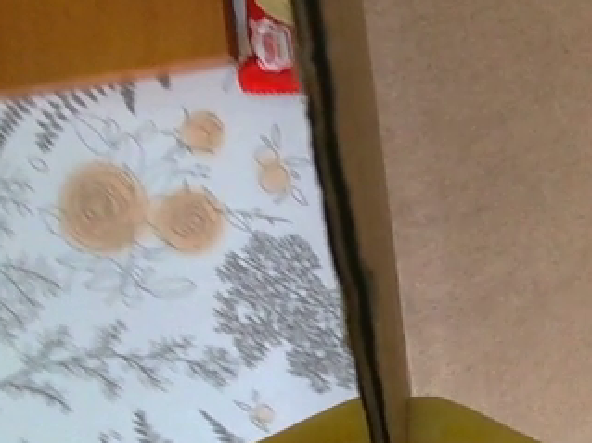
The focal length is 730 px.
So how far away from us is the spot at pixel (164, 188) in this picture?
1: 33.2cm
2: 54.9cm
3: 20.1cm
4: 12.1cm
1: 33.2cm
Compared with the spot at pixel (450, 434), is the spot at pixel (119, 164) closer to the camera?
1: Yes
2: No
2: No
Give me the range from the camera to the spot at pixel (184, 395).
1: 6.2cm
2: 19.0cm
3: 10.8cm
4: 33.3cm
4: 33.3cm
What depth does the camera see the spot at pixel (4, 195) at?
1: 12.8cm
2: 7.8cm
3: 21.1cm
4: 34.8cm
4: 34.8cm
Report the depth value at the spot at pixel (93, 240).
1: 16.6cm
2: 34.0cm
2: 34.0cm
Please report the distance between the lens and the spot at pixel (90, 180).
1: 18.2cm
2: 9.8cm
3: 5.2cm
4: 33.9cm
4: 33.9cm
